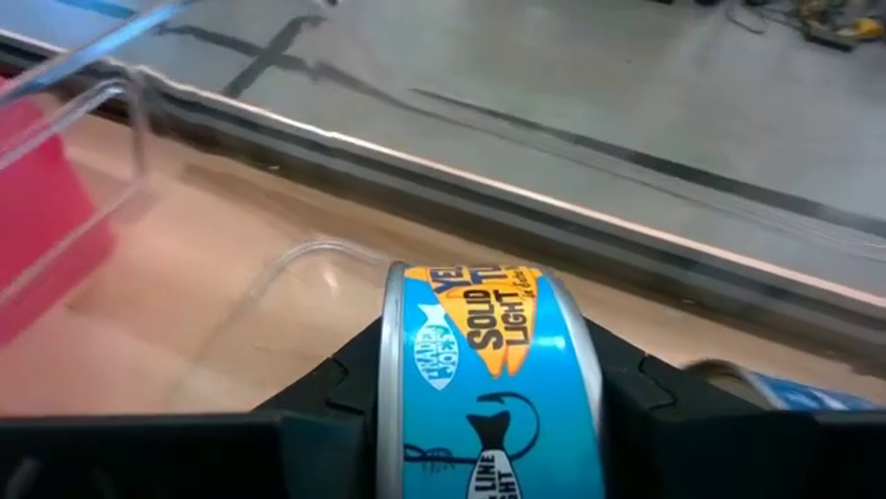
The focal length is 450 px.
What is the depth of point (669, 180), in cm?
147.4
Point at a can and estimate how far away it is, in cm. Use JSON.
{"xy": [490, 379], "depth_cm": 7.0}
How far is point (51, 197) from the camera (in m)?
0.170
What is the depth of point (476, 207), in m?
0.205
